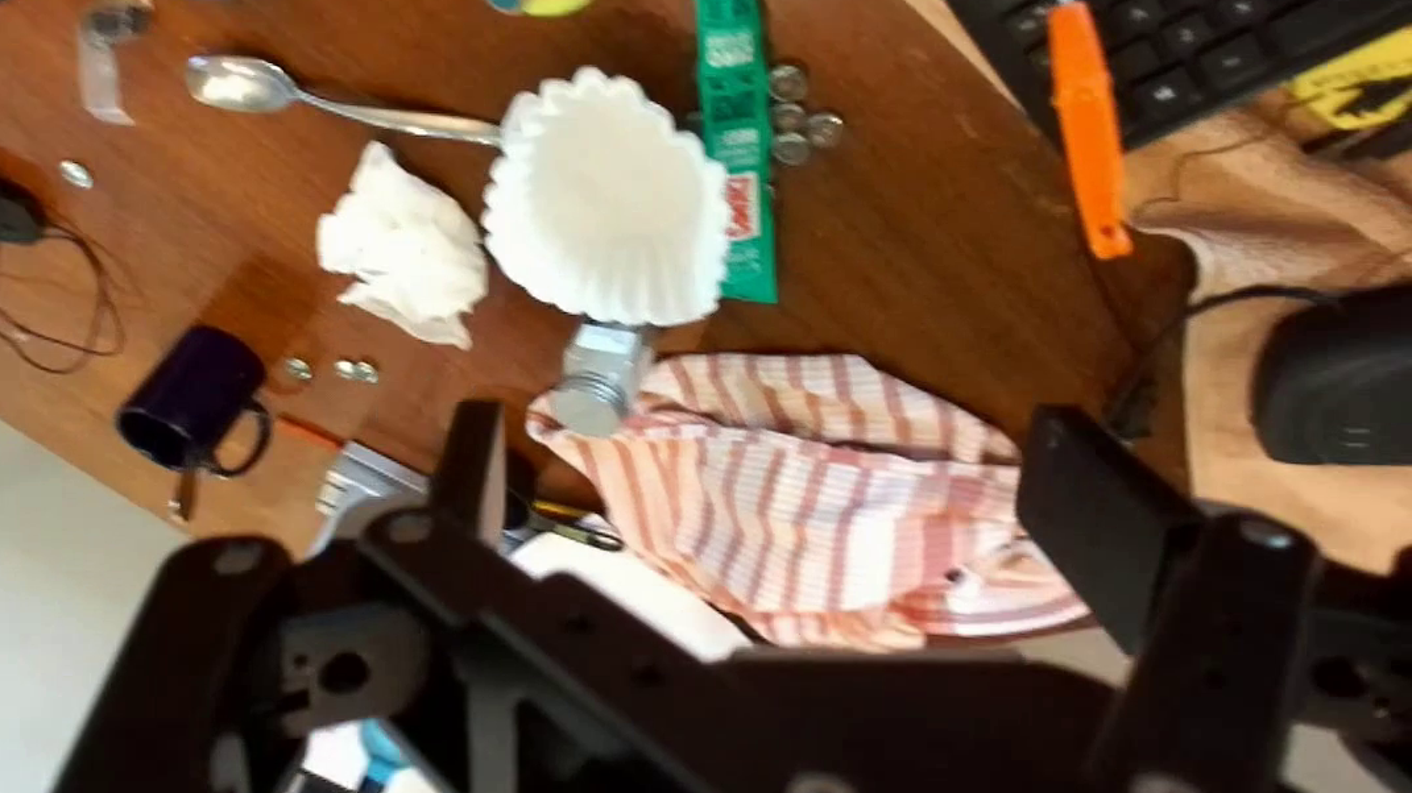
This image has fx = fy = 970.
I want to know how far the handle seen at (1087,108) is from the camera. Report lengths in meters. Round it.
Looks like 0.36 meters.

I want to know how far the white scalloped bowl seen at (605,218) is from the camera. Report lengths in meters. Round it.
Looks like 0.58 meters.

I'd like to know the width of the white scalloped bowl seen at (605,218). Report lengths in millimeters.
126 millimeters or so.

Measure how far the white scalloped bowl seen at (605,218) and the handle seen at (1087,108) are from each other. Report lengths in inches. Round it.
Just about 11 inches.

